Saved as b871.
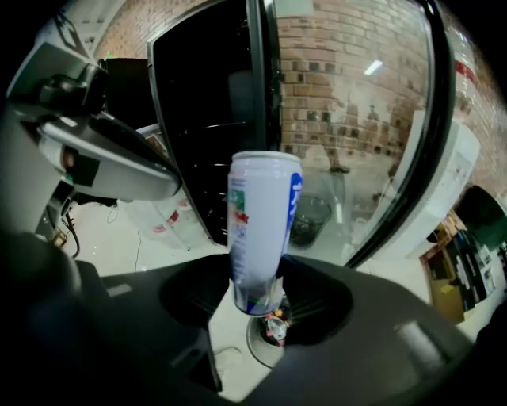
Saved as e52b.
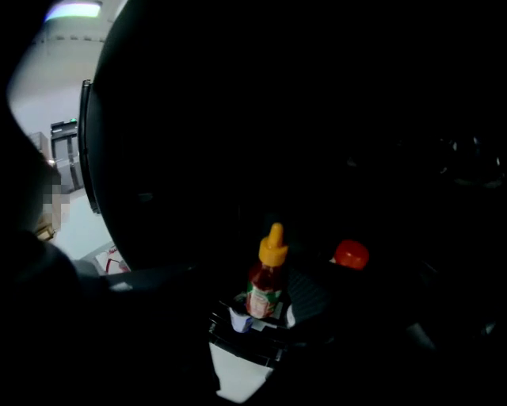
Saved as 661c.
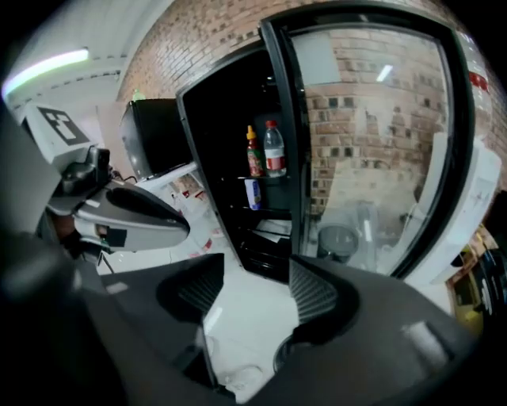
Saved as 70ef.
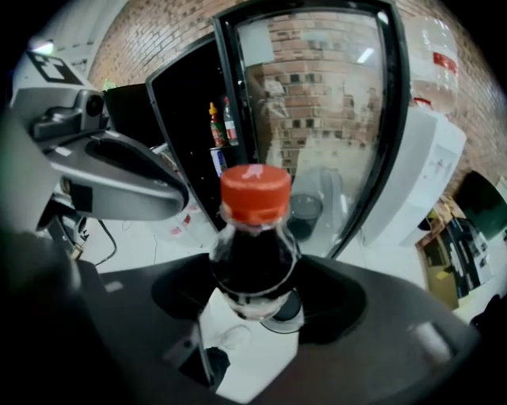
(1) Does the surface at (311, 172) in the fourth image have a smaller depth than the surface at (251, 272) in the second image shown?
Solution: nope
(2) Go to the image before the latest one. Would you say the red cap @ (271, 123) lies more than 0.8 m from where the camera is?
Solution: nope
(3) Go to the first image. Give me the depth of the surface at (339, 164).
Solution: 0.582 m
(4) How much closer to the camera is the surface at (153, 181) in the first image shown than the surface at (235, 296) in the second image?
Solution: 0.124 m
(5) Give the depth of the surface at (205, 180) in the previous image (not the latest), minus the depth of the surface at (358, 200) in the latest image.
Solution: 0.162 m
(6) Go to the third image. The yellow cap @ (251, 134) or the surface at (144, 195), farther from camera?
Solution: the yellow cap @ (251, 134)
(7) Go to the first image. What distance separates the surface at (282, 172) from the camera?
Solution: 0.065 m
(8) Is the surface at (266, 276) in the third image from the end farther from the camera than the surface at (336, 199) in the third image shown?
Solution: nope
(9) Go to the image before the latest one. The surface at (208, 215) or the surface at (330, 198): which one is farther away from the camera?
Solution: the surface at (208, 215)
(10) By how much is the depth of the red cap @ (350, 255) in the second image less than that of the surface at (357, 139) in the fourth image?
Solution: 0.433 m
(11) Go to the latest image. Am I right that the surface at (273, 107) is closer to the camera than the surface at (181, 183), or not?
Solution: nope
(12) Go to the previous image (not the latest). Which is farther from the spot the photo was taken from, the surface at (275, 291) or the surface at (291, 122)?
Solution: the surface at (275, 291)
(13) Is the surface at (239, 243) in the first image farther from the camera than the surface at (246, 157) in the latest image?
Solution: nope
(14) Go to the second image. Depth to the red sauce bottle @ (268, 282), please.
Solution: 0.124 m
